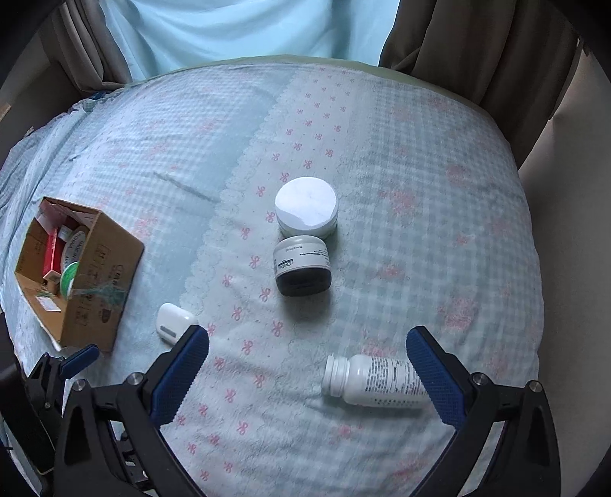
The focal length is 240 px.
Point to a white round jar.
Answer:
(307, 207)

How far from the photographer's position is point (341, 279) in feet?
0.793

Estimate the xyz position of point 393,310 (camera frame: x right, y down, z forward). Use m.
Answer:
(0.090, 0.051, 0.227)

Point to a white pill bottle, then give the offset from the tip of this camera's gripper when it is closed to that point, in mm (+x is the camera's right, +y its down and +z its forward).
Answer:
[372,379], offset (53, 61, 39)

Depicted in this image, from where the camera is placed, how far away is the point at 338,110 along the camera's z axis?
0.334 metres

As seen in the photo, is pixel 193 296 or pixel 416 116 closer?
pixel 193 296

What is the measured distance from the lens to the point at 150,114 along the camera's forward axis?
388 millimetres

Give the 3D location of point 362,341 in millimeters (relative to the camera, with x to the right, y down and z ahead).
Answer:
(57, 80, 219)

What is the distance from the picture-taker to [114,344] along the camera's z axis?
223 mm

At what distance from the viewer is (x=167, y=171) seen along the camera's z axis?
31.2cm

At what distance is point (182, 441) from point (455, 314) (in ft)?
1.127

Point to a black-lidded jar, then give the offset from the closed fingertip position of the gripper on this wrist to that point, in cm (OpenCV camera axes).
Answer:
[302, 266], offset (-0.4, -3.2, 7.2)

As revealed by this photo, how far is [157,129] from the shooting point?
0.360 metres

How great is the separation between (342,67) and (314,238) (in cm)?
45.1

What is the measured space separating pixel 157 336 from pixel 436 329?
1.043 ft

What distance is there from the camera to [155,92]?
432 mm

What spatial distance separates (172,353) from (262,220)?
0.691 ft

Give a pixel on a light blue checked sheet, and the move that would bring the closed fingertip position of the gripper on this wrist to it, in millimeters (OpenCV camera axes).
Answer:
[438,214], offset (168, -95, 131)

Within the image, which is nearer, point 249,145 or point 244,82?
point 249,145

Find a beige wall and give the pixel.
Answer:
[572, 229]

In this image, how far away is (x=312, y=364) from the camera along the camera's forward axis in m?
0.215

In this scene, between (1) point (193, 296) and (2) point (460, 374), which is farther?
(1) point (193, 296)
